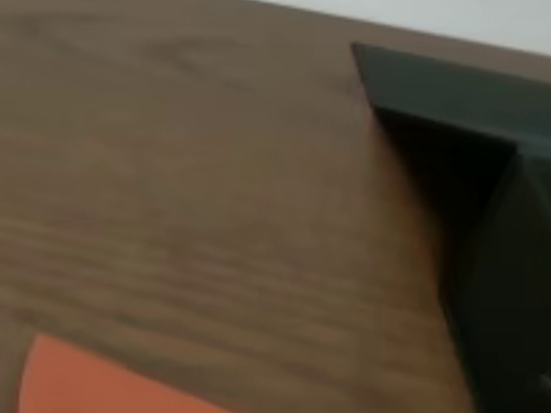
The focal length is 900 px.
1. For this image, determine the depth of the point at x=271, y=147. [inches] Number only.
18.6
2. What is the distance between the camera and the point at x=433, y=216, in inches? Number only.
18.3
3. For this image, determine the depth of the point at x=9, y=106. [inches] Number only.
17.0
